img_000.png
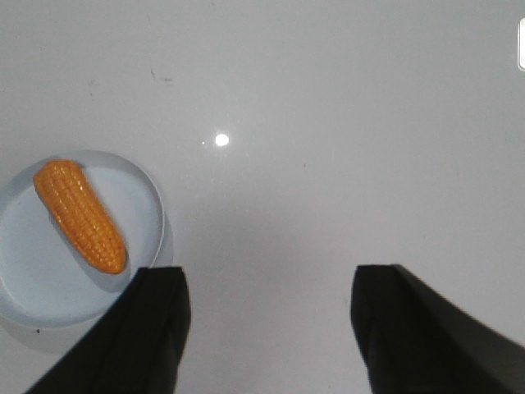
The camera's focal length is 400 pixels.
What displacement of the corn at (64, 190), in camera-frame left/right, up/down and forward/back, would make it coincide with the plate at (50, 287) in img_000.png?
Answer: Left 1.6cm / down 9.3cm / forward 0.5cm.
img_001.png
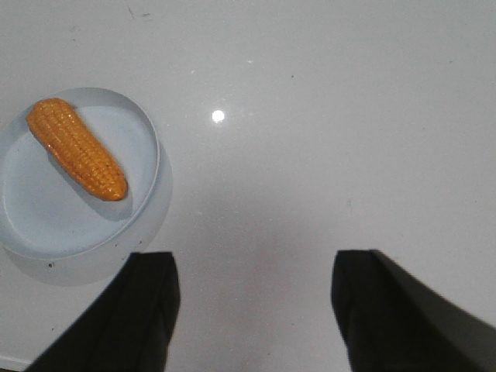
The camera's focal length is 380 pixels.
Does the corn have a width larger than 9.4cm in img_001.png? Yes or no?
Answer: No.
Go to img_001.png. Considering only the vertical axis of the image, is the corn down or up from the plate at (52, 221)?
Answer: Up.
